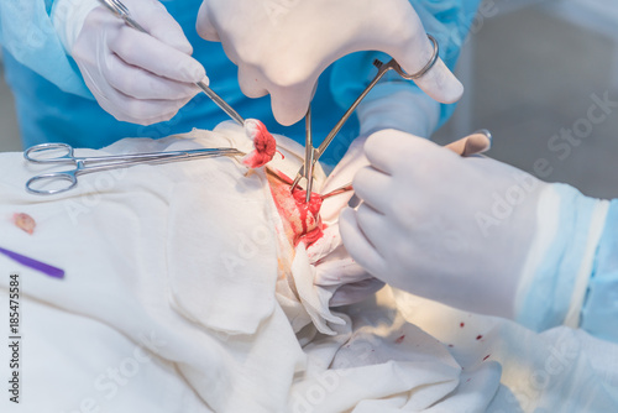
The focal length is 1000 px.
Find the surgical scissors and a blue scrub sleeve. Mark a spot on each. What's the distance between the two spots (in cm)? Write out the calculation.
Surgical scissors: pixel (100, 163), depth: about 73.8 cm
Blue scrub sleeve: pixel (561, 257), depth: about 61.4 cm
Difference across the image: about 31.7 cm
Depth difference = 73.8 - 61.4 = 12.4 cm
Distance = sqrt(difference across the image^2 + depth difference^2) = sqrt(31.7^2 + 12.4^2) = 34.0 cm
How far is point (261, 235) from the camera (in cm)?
73.0
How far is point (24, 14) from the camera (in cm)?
84.1
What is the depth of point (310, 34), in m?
0.721
